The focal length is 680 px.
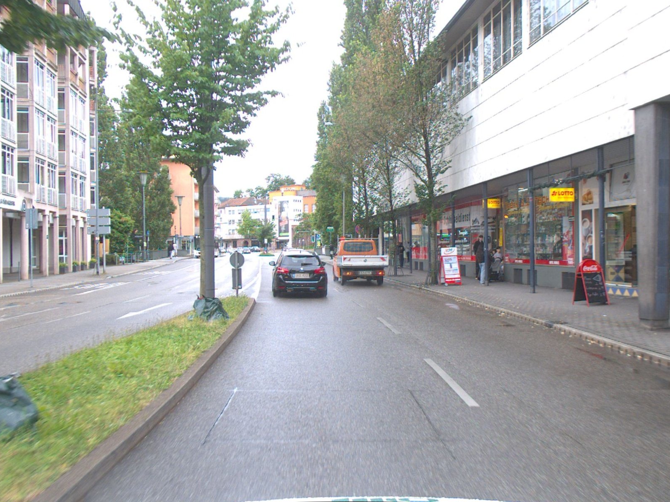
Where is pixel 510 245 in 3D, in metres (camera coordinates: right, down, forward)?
(7.29, -0.21, 27.90)

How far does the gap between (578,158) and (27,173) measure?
3426 centimetres

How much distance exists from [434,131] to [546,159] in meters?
10.8

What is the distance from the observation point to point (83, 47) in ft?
17.5

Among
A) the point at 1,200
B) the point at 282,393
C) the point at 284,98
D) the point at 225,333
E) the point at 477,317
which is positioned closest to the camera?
the point at 282,393

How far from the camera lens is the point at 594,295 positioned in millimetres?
16407

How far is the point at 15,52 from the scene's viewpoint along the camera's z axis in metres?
5.38

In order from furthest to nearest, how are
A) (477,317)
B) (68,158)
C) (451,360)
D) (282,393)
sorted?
(68,158) → (477,317) → (451,360) → (282,393)

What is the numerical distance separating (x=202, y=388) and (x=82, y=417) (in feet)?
7.53

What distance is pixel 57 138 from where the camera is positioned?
44050 mm

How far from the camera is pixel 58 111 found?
4400cm

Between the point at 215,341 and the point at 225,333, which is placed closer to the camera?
the point at 215,341

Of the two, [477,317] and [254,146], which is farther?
[477,317]

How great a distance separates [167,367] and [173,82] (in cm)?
616

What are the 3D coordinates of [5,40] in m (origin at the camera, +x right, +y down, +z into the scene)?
(-2.48, -1.51, 5.15)

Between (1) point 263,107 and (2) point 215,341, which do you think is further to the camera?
(1) point 263,107

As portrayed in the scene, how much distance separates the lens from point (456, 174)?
2890 centimetres

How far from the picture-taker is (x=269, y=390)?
738 cm

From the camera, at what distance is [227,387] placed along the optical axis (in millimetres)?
7585

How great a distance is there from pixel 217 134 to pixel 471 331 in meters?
5.96

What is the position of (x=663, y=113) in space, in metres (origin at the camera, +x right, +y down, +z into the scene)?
(5.78, -2.30, 11.78)

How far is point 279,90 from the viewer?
1306 cm

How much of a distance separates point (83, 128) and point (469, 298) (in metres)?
39.1
